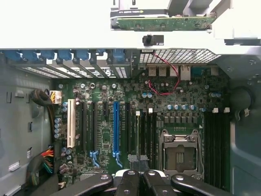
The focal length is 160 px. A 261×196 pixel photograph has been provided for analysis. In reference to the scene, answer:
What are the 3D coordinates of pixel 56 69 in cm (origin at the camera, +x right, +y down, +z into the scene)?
(-10.3, -4.3, 22.3)

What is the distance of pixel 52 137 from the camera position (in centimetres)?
30.1

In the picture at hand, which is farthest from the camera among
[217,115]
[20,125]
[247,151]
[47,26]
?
[47,26]

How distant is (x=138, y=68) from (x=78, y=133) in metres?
0.165

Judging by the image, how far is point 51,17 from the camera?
12.51 inches

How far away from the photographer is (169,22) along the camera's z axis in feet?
0.816

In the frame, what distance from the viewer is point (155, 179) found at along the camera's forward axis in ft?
0.298

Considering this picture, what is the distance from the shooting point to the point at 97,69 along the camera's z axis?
0.222 m

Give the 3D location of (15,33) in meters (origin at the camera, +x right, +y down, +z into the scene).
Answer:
(-0.110, -0.063, 0.151)

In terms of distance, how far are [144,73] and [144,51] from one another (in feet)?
0.445

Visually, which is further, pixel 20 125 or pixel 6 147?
pixel 20 125

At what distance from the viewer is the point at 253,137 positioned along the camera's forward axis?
242 millimetres

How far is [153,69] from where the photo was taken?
0.285 m

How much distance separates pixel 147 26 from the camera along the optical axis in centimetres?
25.9

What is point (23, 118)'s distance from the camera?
0.228 meters

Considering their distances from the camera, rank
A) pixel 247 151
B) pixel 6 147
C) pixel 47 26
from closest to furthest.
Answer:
1. pixel 6 147
2. pixel 247 151
3. pixel 47 26

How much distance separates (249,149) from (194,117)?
3.73 inches

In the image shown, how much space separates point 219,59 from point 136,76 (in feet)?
0.452

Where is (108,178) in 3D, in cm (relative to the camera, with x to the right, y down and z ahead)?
(-1.2, 4.3, 8.7)

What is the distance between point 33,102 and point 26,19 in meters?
0.186

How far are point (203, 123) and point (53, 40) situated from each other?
0.272m

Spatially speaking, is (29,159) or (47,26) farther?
(47,26)

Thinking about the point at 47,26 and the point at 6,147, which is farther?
the point at 47,26
